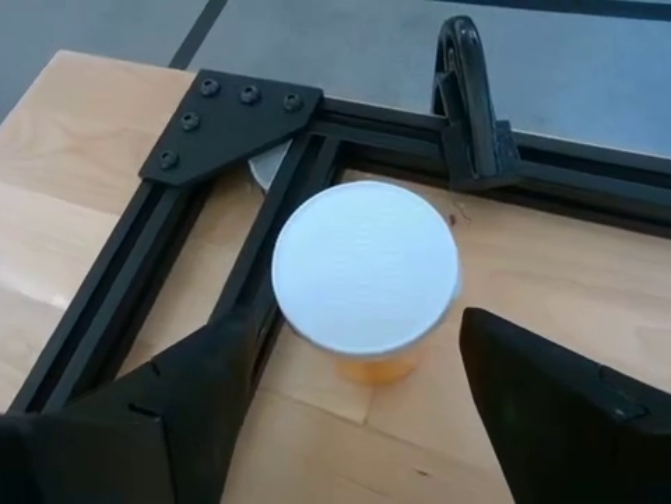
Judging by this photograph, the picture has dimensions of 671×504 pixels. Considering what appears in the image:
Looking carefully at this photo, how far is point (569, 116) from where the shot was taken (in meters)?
1.232

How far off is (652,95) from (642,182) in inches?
53.03

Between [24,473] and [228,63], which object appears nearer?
[24,473]

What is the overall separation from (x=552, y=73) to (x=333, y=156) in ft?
4.474

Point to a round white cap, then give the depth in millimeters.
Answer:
(365, 269), 110 millimeters

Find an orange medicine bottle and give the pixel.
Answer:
[386, 367]

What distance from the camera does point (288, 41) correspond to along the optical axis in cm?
148.6

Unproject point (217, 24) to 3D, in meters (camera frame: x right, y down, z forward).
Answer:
(-0.416, -0.797, 1.569)

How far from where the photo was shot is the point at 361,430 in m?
0.157

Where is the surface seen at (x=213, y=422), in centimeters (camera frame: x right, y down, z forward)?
(-2.1, 2.9, 7.6)

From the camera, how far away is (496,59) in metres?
1.357

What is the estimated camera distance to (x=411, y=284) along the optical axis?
0.108 m

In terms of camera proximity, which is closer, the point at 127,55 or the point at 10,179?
the point at 10,179

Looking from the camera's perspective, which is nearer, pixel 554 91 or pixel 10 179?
pixel 10 179

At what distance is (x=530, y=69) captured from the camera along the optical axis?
1323 millimetres

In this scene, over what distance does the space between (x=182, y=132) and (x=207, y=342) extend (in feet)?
0.444

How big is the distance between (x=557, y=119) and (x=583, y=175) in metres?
1.222

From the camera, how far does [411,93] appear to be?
1.329 meters

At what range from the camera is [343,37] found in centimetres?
146.8
